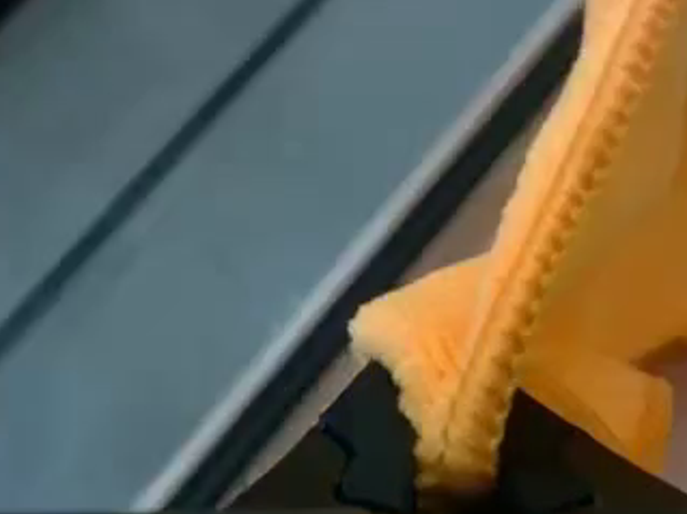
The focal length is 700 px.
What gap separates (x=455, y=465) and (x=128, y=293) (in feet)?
5.26

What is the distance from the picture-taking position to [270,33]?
184.0cm

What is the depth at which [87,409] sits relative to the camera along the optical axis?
1487 mm

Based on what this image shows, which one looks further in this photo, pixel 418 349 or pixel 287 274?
pixel 287 274

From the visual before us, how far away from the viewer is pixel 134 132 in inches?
72.11

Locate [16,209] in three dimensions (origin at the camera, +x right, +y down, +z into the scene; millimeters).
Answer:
(-861, -125, 1846)

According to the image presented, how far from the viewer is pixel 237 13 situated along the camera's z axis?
1.92 meters

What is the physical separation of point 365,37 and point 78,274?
0.90 m

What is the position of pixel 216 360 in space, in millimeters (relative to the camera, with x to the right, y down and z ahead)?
(-260, 212, 1439)

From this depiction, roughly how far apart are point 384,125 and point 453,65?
0.21 m

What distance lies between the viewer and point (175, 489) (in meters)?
0.39

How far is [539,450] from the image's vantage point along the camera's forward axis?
6.9 cm

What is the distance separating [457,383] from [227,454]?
334mm

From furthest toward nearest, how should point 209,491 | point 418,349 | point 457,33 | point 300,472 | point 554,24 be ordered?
point 457,33 > point 554,24 > point 209,491 > point 418,349 > point 300,472

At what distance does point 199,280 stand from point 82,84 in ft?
2.71

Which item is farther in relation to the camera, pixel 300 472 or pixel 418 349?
pixel 418 349

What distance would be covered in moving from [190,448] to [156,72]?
1.70 metres

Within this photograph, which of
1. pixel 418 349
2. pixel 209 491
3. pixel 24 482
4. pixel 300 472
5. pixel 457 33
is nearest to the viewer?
pixel 300 472

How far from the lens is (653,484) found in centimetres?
6.2

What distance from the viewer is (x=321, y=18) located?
1.80 m

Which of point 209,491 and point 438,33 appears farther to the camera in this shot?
point 438,33

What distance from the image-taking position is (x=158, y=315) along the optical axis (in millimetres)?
1538

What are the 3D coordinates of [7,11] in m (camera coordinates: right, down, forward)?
(-1.089, -0.796, 2.259)
